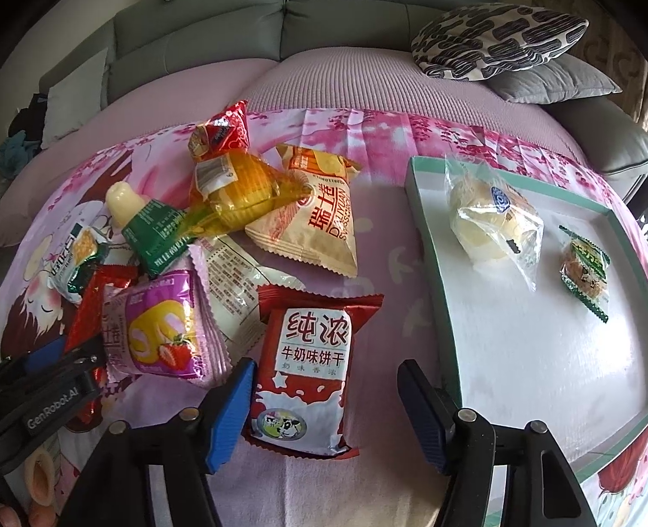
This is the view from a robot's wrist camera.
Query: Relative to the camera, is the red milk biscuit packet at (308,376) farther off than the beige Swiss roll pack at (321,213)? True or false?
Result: False
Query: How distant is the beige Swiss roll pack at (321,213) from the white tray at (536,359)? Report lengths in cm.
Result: Roughly 16.0 cm
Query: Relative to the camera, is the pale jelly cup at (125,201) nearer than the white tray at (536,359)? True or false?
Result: False
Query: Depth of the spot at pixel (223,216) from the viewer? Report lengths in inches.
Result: Roughly 5.4 in
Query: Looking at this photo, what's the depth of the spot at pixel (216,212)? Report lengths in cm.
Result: Roughly 13.6 cm
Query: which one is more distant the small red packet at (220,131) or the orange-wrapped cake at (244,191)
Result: The small red packet
